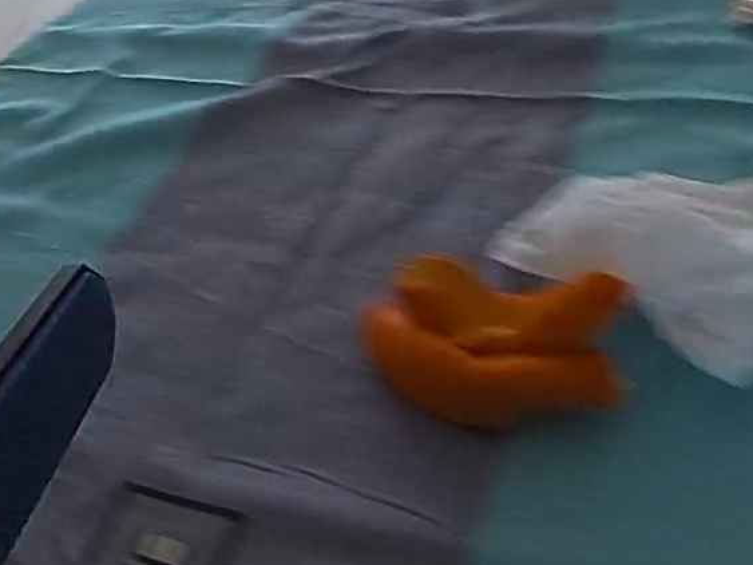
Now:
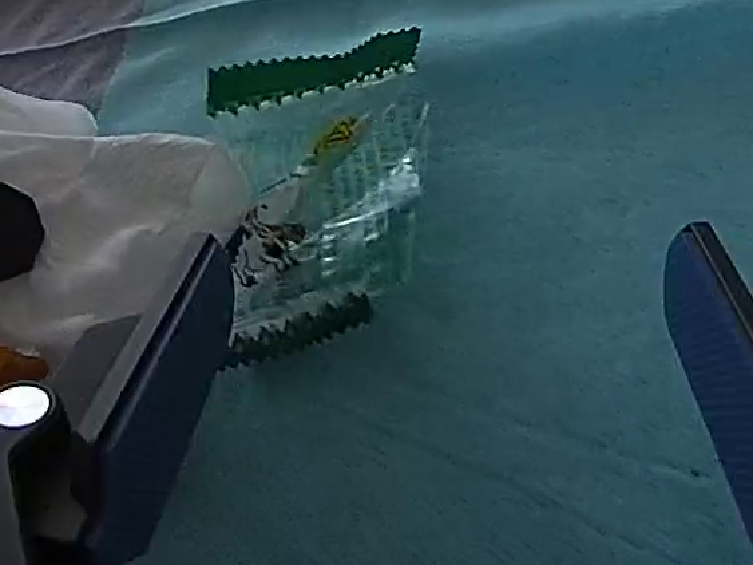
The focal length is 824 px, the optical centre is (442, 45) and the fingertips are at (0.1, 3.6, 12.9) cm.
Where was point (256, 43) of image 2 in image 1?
[700, 126]
